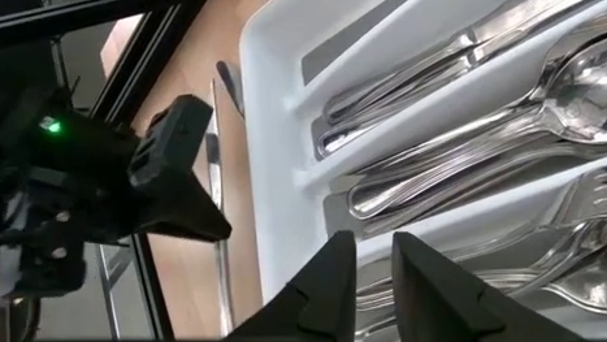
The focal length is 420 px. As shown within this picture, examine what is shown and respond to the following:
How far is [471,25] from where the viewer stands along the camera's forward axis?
0.764 feet

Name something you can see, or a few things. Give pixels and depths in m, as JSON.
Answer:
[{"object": "tray", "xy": [286, 165], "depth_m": 0.295}]

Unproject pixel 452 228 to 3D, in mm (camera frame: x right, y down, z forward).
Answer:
(70, 27, 191)

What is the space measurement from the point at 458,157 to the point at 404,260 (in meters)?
0.137

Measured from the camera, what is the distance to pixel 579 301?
0.526 feet

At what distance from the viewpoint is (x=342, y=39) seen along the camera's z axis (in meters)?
0.308

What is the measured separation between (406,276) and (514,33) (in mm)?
180

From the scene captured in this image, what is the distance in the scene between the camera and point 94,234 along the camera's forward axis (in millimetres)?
262

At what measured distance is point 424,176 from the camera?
0.223 meters

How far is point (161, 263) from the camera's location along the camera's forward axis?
434 mm

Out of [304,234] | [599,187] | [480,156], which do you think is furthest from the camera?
[304,234]

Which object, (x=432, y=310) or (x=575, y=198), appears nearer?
(x=432, y=310)

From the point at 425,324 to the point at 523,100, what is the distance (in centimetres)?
14.6

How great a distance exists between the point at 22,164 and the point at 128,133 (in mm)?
64

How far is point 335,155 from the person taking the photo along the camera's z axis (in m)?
0.263

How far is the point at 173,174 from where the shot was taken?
22.9 centimetres

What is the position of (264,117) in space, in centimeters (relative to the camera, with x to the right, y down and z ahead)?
(-2.6, -3.7, 29.7)

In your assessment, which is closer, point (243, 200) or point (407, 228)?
point (407, 228)
